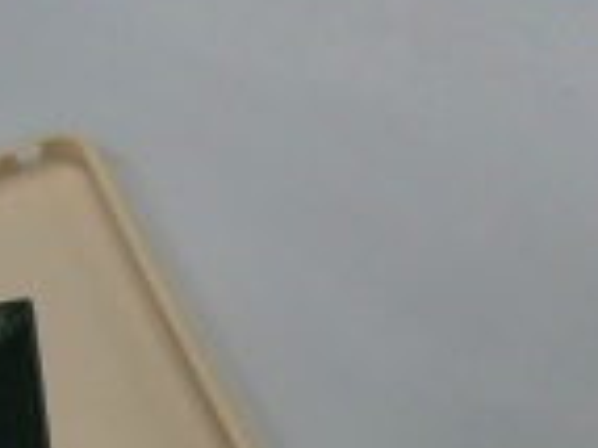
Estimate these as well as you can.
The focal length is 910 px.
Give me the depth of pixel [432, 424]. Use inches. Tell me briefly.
8.5 inches from the camera.
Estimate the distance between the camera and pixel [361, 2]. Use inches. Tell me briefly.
Maybe 12.5 inches.
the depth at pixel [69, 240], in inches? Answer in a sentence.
That's 9.9 inches.
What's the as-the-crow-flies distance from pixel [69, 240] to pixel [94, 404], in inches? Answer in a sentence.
I get 2.0 inches.
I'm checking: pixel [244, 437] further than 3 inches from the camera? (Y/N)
Y
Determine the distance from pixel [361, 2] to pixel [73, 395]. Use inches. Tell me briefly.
6.7 inches
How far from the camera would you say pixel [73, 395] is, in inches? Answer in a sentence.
The depth is 8.8 inches.
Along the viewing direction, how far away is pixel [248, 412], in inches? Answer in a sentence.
Pixel [248, 412] sits about 8.6 inches away.
